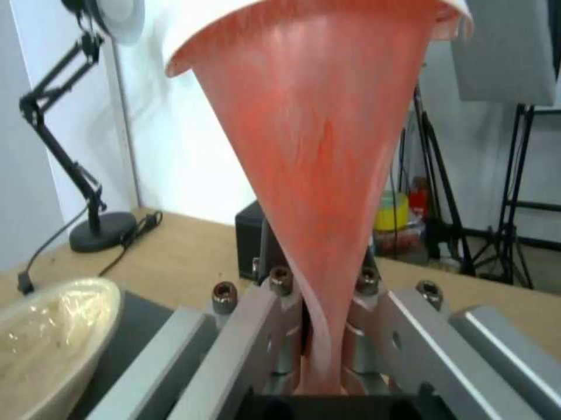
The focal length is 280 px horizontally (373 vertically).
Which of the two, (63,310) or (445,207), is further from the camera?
(445,207)

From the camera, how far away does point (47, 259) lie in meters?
0.621

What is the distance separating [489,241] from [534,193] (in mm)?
397

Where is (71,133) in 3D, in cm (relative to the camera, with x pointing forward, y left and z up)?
(87.2, 65.0, 17.9)

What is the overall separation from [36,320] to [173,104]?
0.471 metres

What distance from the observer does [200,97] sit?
26.61 inches

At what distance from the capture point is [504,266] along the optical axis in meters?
1.658

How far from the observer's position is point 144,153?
806mm

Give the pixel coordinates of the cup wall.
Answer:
[315,175]

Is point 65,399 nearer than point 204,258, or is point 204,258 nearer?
point 65,399

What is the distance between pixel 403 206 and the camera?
2.581ft

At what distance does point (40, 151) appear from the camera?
3.076 ft

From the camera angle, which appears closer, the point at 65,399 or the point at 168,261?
the point at 65,399

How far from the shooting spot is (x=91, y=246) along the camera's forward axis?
631 mm

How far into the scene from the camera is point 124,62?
758mm

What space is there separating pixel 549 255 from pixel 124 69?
267.8cm

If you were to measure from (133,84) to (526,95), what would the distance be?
1503 millimetres

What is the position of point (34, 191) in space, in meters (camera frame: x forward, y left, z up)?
(0.933, 0.820, 0.048)
